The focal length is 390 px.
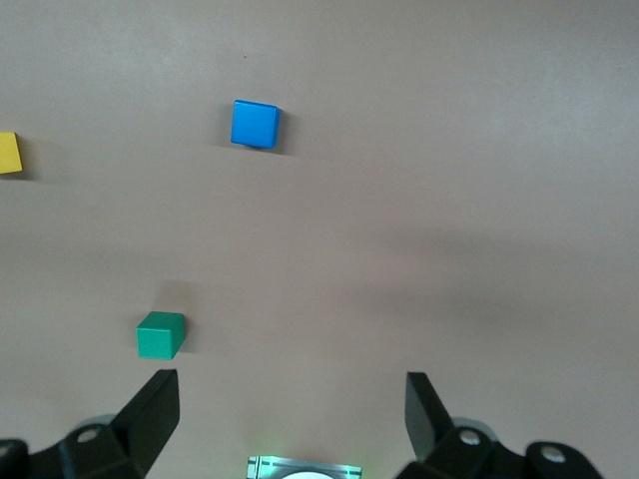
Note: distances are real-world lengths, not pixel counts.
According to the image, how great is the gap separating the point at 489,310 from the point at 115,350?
22.84 inches

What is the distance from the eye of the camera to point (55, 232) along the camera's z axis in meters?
0.542

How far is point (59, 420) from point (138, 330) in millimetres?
268

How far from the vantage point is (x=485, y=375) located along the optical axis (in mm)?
615

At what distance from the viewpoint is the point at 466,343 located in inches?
23.58

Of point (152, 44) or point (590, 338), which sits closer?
point (152, 44)

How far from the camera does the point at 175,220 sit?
538mm

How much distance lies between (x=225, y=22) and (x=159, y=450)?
48.2 centimetres

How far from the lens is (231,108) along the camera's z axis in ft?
1.631

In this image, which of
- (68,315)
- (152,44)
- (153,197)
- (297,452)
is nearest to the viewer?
(152,44)

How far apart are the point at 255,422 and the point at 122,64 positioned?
565 millimetres

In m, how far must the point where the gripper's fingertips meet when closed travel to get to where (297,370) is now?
0.471

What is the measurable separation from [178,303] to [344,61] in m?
0.412

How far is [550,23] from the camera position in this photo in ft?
1.550

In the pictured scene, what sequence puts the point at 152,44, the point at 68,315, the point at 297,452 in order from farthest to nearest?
the point at 297,452 → the point at 68,315 → the point at 152,44

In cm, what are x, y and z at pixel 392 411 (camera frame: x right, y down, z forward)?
(11.7, 28.2, 63.5)

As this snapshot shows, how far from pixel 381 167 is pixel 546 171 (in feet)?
0.743

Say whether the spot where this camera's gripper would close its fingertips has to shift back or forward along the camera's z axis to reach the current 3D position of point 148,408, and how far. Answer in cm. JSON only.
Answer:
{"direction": "back", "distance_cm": 4.1}

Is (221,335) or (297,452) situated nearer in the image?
(221,335)

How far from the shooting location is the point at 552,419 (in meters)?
0.641

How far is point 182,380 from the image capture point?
615 millimetres

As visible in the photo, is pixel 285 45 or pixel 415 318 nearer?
pixel 285 45

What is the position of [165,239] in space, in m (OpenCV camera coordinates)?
(-0.222, -0.003, 0.546)

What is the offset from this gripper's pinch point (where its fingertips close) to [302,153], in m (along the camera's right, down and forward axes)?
(-0.016, -0.177, 0.351)

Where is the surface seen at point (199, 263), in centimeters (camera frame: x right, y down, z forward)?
(-17.7, 3.3, 55.8)

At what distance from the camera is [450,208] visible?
21.15 inches

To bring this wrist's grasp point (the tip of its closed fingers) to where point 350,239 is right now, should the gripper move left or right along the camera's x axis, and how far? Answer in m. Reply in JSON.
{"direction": "right", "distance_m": 0.052}
